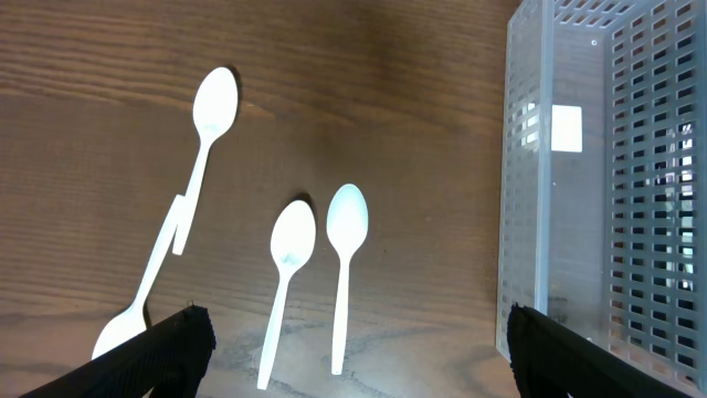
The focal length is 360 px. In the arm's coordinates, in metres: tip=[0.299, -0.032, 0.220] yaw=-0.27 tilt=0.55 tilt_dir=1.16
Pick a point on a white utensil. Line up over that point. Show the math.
White utensil: pixel (295, 228)
Going straight down, the gripper lands at: (332, 260)
Error right in the picture ≈ -0.034 m
Error up in the picture ≈ 0.028 m
Picture right, in the arm's axes = (cos(yaw), sin(yaw)) = (cos(-0.27), sin(-0.27)) = (0.964, -0.267)
Picture up, in the arm's axes = (-sin(yaw), cos(yaw)) = (0.267, 0.964)
Move = error right × picture right + error up × picture up = -0.034 × (0.964, -0.267) + 0.028 × (0.267, 0.964) = (-0.025, 0.036) m
Target = tip + move = (0.299, -0.032) + (-0.025, 0.036) = (0.274, 0.004) m
Length of the move = √((-0.025)² + 0.036²) = 0.044 m
Lined up already (within 0.02 m)? 0.044 ≥ 0.02, so no
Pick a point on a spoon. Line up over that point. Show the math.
Spoon: pixel (214, 110)
Going straight down, the gripper lands at: (332, 260)
Error right in the picture ≈ -0.107 m
Error up in the picture ≈ 0.132 m
Picture right, in the arm's axes = (cos(yaw), sin(yaw)) = (cos(-0.27), sin(-0.27)) = (0.964, -0.267)
Picture up, in the arm's axes = (-sin(yaw), cos(yaw)) = (0.267, 0.964)
Move = error right × picture right + error up × picture up = -0.107 × (0.964, -0.267) + 0.132 × (0.267, 0.964) = (-0.068, 0.156) m
Target = tip + move = (0.299, -0.032) + (-0.068, 0.156) = (0.231, 0.124) m
Length of the move = √((-0.068)² + 0.156²) = 0.170 m
Lined up already (within 0.02 m)? 0.170 ≥ 0.02, so no
